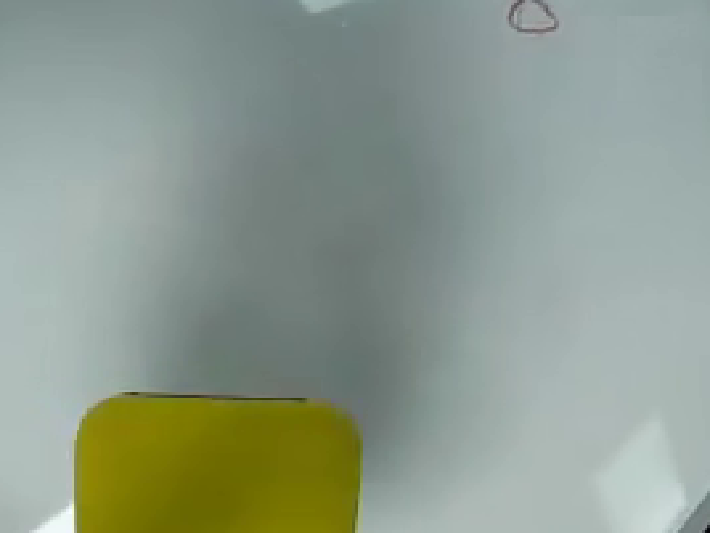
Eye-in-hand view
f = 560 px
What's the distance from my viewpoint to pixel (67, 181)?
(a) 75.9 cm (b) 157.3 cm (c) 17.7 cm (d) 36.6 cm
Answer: (c) 17.7 cm
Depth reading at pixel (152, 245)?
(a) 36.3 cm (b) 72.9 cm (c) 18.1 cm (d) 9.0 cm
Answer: (c) 18.1 cm
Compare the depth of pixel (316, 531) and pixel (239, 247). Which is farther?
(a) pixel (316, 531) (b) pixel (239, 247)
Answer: (b) pixel (239, 247)
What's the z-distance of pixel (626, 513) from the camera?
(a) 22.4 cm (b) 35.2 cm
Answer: (a) 22.4 cm
